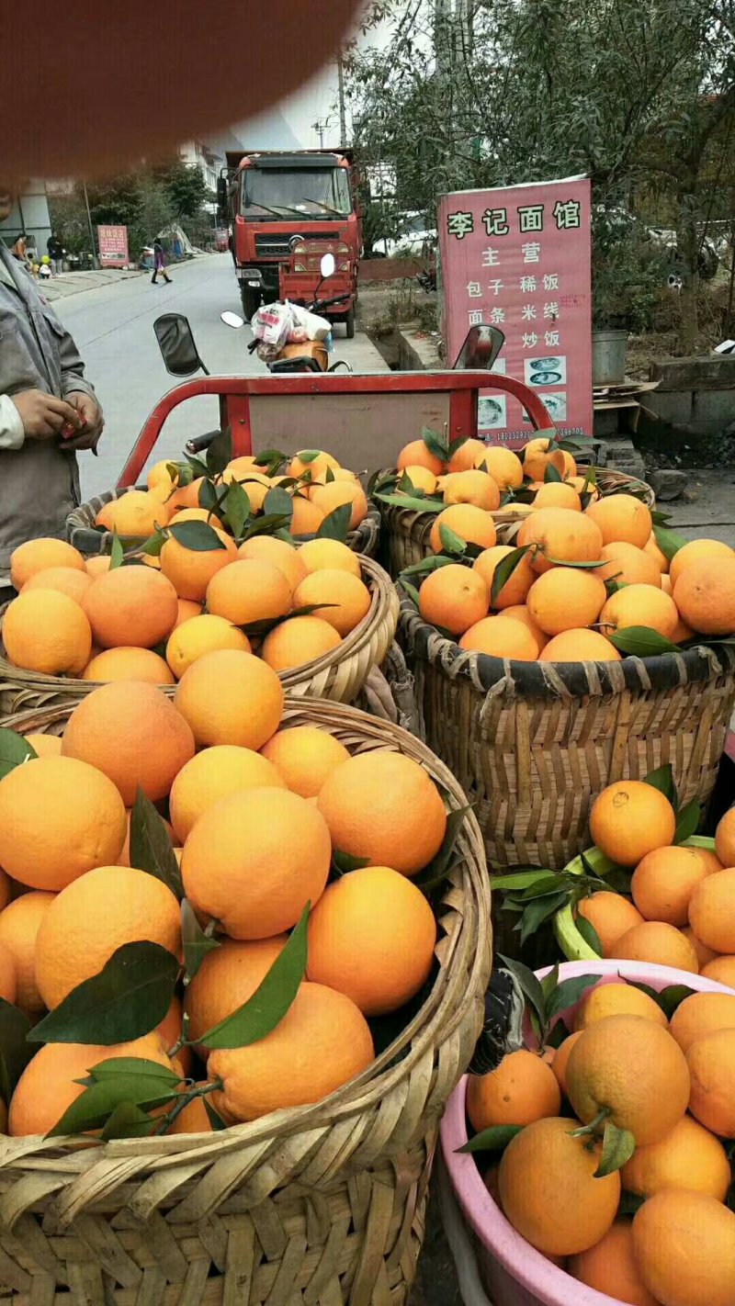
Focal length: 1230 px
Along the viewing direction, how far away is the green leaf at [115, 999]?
Approx. 57.3 centimeters
